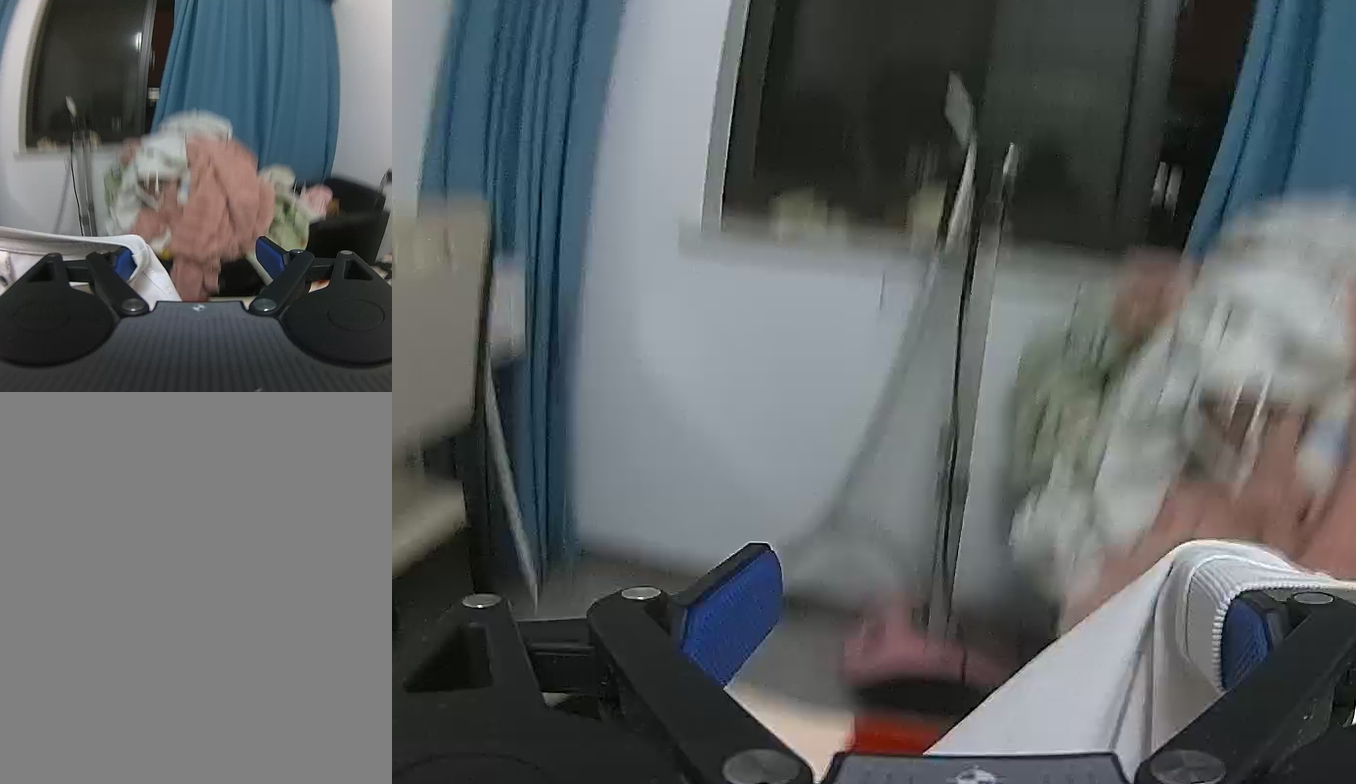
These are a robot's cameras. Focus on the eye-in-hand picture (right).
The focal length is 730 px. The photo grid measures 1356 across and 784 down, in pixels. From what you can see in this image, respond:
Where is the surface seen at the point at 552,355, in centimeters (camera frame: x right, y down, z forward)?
(-75.6, -8.0, 158.5)

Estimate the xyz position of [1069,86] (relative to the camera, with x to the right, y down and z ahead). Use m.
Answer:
(0.397, -0.639, 1.390)

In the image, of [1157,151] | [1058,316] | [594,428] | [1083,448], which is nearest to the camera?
[1083,448]

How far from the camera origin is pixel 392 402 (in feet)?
3.205

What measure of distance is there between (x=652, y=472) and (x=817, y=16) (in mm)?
1094

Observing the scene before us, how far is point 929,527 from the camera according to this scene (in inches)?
58.41

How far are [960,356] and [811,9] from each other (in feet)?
2.785

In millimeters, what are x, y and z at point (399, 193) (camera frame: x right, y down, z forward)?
(-1205, -471, 1481)

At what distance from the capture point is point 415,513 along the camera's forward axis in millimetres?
1052

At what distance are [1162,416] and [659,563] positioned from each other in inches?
50.36

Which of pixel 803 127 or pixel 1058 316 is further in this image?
pixel 803 127

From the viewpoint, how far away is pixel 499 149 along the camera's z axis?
1435mm

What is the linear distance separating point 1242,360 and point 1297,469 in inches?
6.12

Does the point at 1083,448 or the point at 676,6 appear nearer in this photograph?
the point at 1083,448

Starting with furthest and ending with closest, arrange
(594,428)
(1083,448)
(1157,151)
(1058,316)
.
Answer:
(594,428), (1157,151), (1058,316), (1083,448)

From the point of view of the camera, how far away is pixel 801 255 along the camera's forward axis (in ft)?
4.798

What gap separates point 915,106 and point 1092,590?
41.81 inches

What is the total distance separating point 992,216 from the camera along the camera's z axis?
4.679 ft

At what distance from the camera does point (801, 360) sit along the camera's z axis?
1501 mm

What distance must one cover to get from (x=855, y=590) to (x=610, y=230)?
0.978 m

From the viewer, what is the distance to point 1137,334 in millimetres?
951

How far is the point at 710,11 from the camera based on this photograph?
141.1cm

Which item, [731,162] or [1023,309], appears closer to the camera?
[1023,309]
